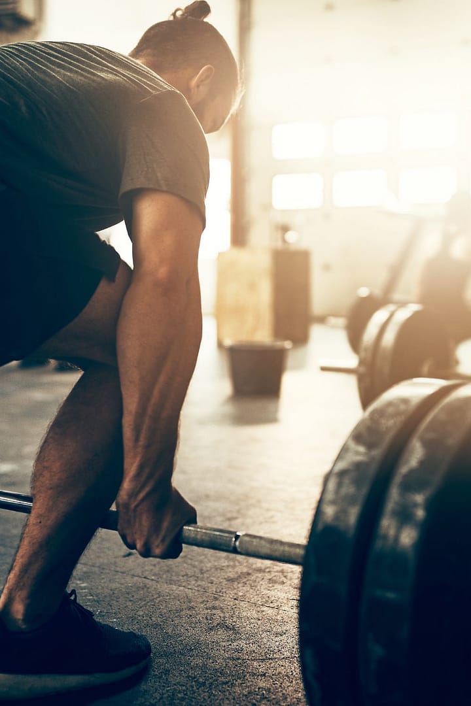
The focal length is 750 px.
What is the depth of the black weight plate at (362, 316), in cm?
409.8
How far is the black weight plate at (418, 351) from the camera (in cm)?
256.4
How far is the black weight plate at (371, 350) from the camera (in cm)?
250.8
